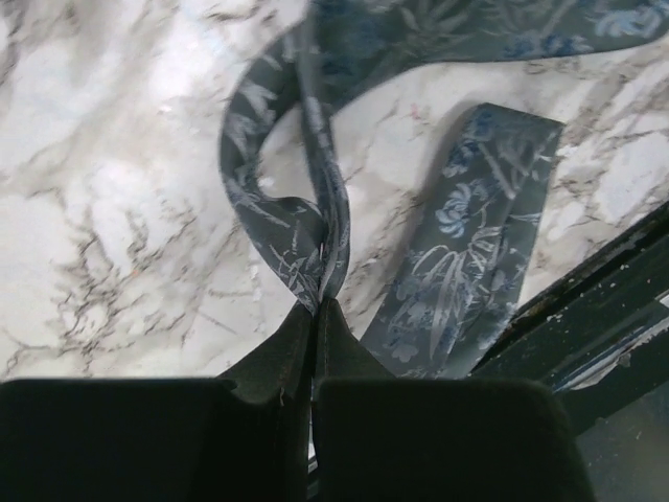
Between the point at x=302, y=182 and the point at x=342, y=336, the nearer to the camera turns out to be the point at x=342, y=336.
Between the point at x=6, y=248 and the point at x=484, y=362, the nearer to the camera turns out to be the point at x=6, y=248.
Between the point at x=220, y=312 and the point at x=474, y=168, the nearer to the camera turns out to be the point at x=474, y=168.
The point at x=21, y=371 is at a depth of 260 millimetres.
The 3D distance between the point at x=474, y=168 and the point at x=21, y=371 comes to 303 millimetres.
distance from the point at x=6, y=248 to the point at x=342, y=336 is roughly 218 millimetres
